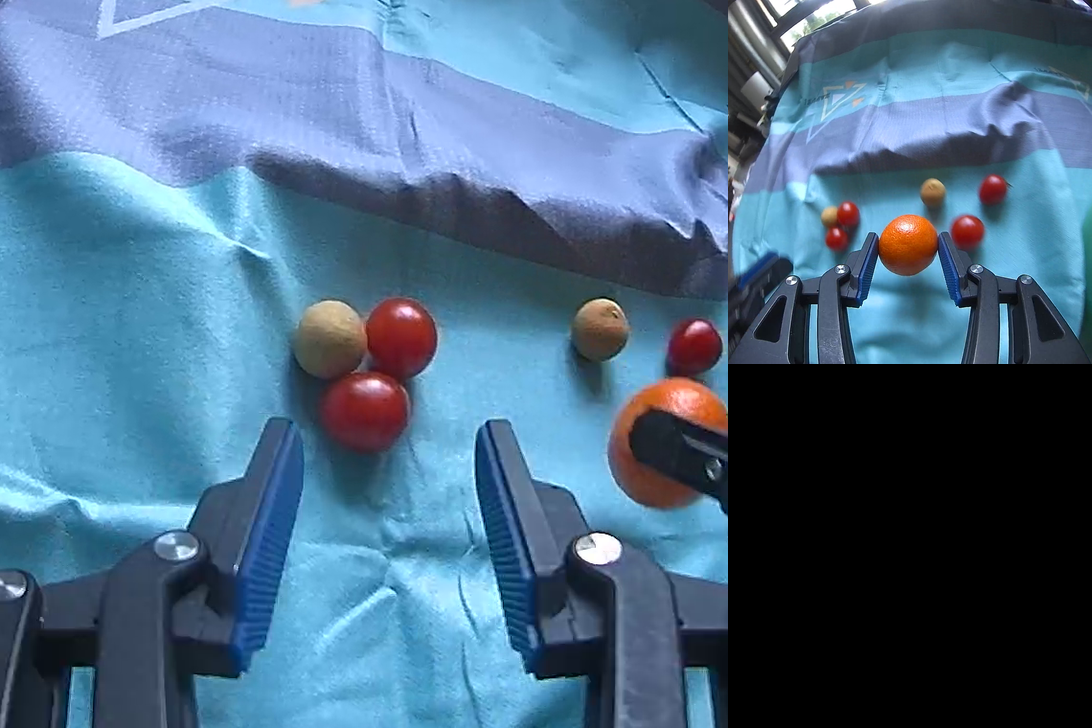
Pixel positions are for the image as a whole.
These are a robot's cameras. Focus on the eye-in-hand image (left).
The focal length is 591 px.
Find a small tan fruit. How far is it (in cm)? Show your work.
Pixel: (332, 339)
Opposite edges: (314, 376), (348, 304)
Span in pixels = sqrt((348 - 314)^2 + (376 - 304)^2) = 80 px
True span: about 2.7 cm
Depth = focal length * true span / span in pixels = 591 * 2.7 / 80 = 19.9 cm
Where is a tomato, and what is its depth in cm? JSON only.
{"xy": [696, 346], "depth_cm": 25.9}
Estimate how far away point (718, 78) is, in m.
0.512
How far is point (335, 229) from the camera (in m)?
0.225
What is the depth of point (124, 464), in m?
0.148
